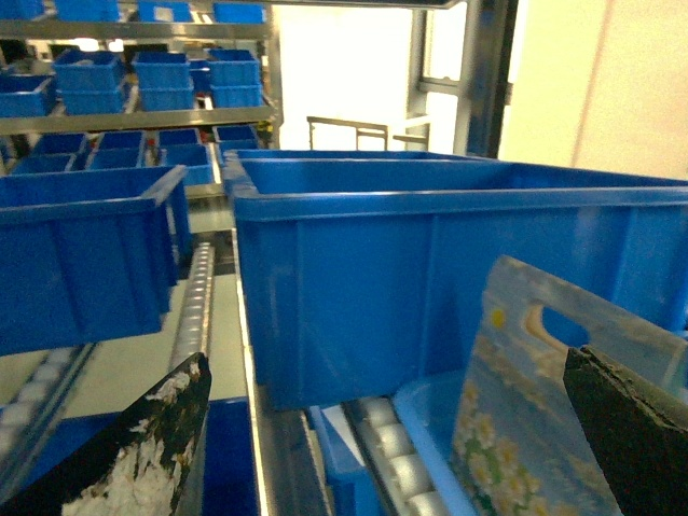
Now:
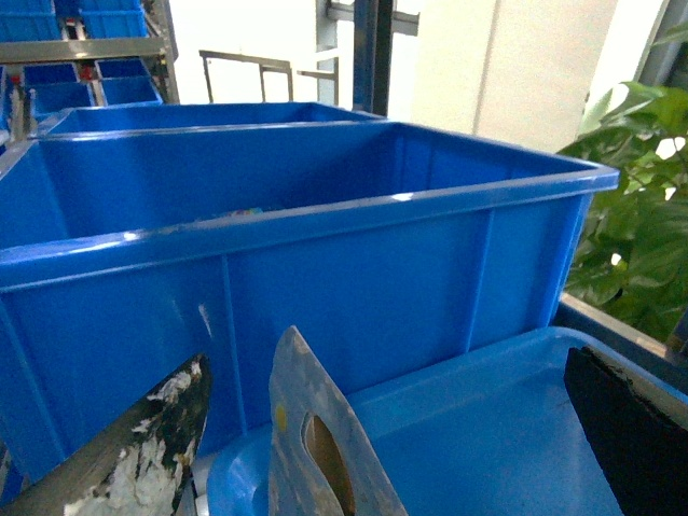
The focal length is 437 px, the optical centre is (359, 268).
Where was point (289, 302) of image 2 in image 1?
[470, 264]
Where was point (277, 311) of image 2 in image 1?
[460, 270]
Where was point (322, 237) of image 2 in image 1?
[501, 213]
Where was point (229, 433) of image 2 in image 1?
[406, 375]
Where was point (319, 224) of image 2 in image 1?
[502, 200]
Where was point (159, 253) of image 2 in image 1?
[396, 206]
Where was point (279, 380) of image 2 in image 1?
[495, 291]
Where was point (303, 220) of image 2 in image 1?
[492, 195]
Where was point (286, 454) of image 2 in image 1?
[501, 344]
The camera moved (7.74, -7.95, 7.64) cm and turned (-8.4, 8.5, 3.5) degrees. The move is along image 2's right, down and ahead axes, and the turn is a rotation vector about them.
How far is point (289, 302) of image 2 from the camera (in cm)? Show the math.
Same point in image 1: (470, 264)
Lens distortion: small
With the camera's turn undone = (470, 264) rotated by (8.4, -8.5, -3.5) degrees = (402, 195)
Parallax in x = 402 - 289 = 113 px
Pixels from centre = 402 - 359 = 43 px
Depth = (focal length * move right - pixels from centre * move ahead) / parallax = (437 * 7.74 - 43 * 7.64) / 113 = (3382.38 - 328.52) / 113 = 3053.86 / 113 = 27.0 cm
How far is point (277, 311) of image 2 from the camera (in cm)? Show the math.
Same point in image 1: (460, 270)
Lens distortion: small
With the camera's turn undone = (460, 270) rotated by (8.4, -8.5, -3.5) degrees = (392, 202)
Parallax in x = 392 - 277 = 115 px
Pixels from centre = 392 - 359 = 33 px
Depth = (focal length * move right - pixels from centre * move ahead) / parallax = (437 * 7.74 - 33 * 7.64) / 115 = (3382.38 - 252.12) / 115 = 3130.26 / 115 = 27.2 cm
